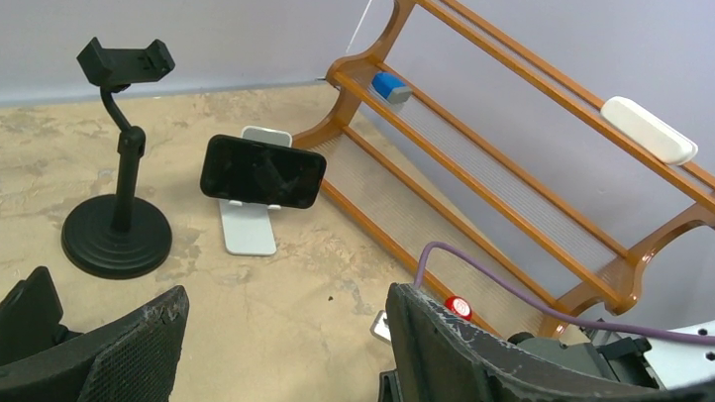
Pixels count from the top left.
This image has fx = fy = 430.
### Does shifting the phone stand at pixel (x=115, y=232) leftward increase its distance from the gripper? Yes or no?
Yes

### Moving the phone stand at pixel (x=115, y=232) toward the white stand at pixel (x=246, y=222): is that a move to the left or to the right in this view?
Right

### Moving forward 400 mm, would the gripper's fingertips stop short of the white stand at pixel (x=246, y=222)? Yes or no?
No

